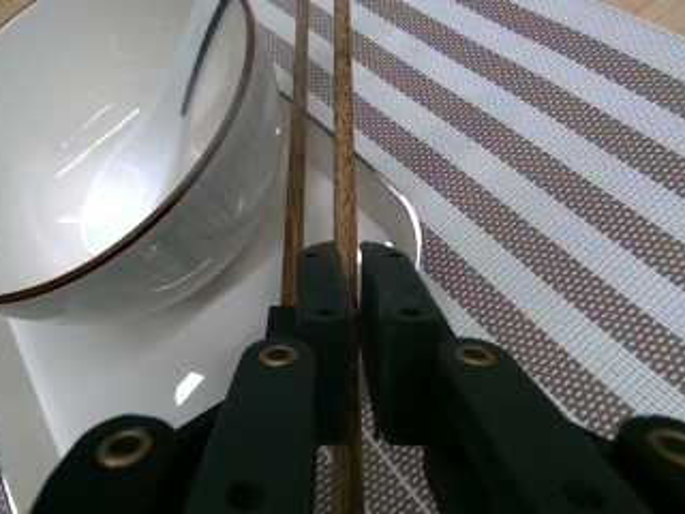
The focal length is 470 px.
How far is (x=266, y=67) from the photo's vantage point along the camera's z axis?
11.9 centimetres

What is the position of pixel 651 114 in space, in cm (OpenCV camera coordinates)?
(9.8, -4.5, 15.6)

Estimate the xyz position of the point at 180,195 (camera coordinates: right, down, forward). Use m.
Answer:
(-0.035, -0.013, 0.097)

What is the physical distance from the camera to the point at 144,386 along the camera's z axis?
0.16 meters

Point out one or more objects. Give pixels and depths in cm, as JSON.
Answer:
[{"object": "white spoon", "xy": [157, 118], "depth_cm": 14.7}, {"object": "white plate", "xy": [170, 371], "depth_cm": 15.6}, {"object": "white bowl", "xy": [61, 161], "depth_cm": 15.8}]

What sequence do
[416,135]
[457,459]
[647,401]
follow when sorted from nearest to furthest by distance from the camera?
1. [457,459]
2. [647,401]
3. [416,135]

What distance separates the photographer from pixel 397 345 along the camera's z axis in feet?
0.26

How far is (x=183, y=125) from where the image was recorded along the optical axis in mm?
136

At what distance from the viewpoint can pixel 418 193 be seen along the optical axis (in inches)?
6.47

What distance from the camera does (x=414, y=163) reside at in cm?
17.0

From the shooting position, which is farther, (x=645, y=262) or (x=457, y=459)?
(x=645, y=262)

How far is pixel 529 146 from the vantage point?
162 millimetres

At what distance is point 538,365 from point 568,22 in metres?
0.13

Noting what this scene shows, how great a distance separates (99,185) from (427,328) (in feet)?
0.44

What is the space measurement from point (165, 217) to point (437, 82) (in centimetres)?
12.6

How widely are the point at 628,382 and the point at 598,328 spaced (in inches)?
0.60

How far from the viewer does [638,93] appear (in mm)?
160

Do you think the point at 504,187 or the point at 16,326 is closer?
the point at 504,187
